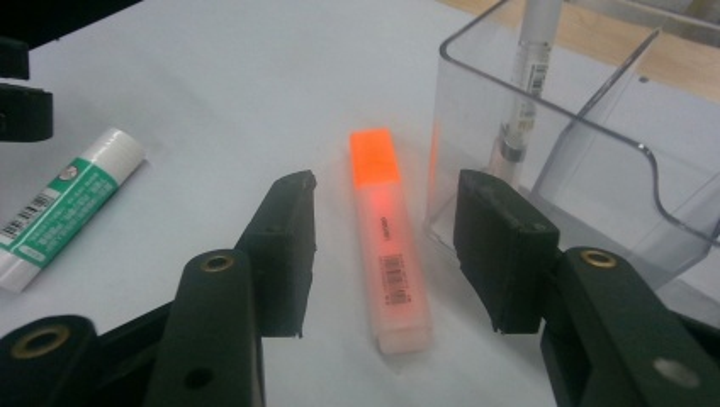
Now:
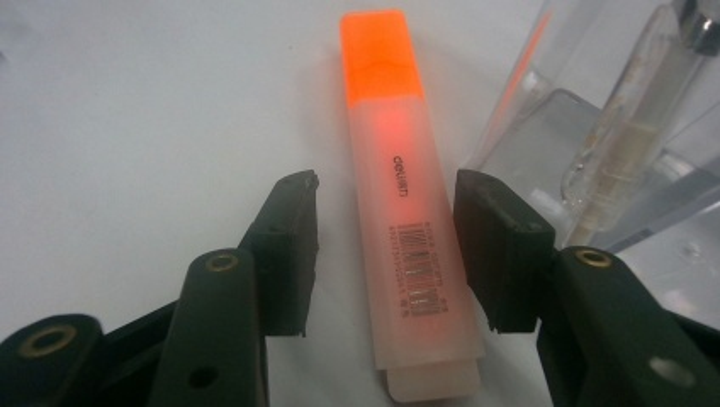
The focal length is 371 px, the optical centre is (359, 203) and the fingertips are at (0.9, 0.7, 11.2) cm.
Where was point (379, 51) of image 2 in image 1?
[374, 154]
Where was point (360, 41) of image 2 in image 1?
[362, 148]
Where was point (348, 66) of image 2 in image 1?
[355, 163]
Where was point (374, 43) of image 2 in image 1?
[371, 149]
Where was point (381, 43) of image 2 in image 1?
[375, 149]
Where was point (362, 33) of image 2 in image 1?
[363, 143]
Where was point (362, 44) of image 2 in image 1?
[363, 150]
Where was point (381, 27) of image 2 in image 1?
[375, 140]
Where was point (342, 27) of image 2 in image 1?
[351, 139]
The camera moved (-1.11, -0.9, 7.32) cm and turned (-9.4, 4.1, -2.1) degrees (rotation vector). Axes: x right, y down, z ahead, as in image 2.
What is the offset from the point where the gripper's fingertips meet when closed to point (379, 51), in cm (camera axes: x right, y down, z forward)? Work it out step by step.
Same point in image 1: (374, 154)
Lens distortion: small
Without the rotation = (374, 154) rotated by (9.4, -4.1, 2.1) degrees = (350, 90)
Parallax in y = 90 − 51 = 39 px
Pixels from centre = 90 − 203 = -113 px
Depth = (focal length × move down − pixels from centre × move ahead) / parallax = (371 × (-0.9) − (-113) × 7.32) / 39 = (-333.9 − (-827.16)) / 39 = 493.26 / 39 = 12.6 cm
Right of the camera = (x − centre x) × depth / focal length = (379 − 359) × 12.6 / 371 = 0.7 cm
Down from the camera = (y − centre y) × depth / focal length = (51 − 203) × 12.6 / 371 = -5.2 cm
From the fingertips = (right, down, depth) − fingertips = (0.7, -5.2, 12.6) − (0.9, 0.7, 11.2) = (-0.2, -5.9, 1.4) cm
Would the fingertips close on that exact spot? no
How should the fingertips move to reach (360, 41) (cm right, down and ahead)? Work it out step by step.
Same point in image 1: (362, 148)
Lens distortion: small
Without the rotation = (362, 148) rotated by (9.4, -4.1, 2.1) degrees = (338, 83)
Parallax in y = 83 − 41 = 42 px
Pixels from centre = 83 − 203 = -120 px
Depth = (focal length × move down − pixels from centre × move ahead) / parallax = (371 × (-0.9) − (-120) × 7.32) / 42 = (-333.9 − (-878.4)) / 42 = 544.5 / 42 = 13.0 cm
Right of the camera = (x − centre x) × depth / focal length = (360 − 359) × 13.0 / 371 = 0.0 cm
Down from the camera = (y − centre y) × depth / focal length = (41 − 203) × 13.0 / 371 = -5.7 cm
From the fingertips = (right, down, depth) − fingertips = (0.0, -5.7, 13.0) − (0.9, 0.7, 11.2) = (-0.9, -6.4, 1.8) cm
Would the fingertips close on that exact spot? no
